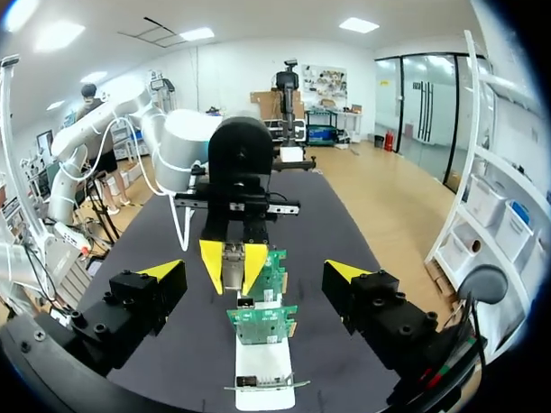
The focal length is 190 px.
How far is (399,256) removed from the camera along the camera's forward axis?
1268 mm

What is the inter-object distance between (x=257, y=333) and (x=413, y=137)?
4436 millimetres

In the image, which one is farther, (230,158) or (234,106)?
(234,106)

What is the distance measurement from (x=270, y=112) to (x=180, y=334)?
3794mm

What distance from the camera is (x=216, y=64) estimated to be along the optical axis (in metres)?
3.020

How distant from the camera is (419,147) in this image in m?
2.961

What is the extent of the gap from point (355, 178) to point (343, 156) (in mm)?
947

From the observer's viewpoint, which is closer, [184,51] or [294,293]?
[294,293]

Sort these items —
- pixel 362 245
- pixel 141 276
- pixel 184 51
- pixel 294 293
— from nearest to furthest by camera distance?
pixel 141 276 → pixel 294 293 → pixel 362 245 → pixel 184 51

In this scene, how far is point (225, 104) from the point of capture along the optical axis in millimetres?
3519

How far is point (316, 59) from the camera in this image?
10.354 ft

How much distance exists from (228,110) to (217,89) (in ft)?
1.755

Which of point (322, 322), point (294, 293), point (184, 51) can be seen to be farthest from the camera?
point (184, 51)

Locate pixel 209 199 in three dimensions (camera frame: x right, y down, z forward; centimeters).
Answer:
(-6.9, -0.7, 19.3)

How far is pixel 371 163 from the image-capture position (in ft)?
9.724

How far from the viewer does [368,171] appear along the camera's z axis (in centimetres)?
266.5

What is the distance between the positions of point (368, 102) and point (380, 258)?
4069mm

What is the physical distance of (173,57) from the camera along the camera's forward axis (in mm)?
2740

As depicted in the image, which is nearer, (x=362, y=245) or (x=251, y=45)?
(x=362, y=245)

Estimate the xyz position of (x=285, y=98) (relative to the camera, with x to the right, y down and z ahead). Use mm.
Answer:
(151, -1408, 2213)

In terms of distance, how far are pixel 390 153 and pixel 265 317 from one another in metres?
4.374

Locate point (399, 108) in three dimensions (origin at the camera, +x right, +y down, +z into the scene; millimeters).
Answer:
(2817, -2117, 3178)

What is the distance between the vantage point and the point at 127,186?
2423 mm
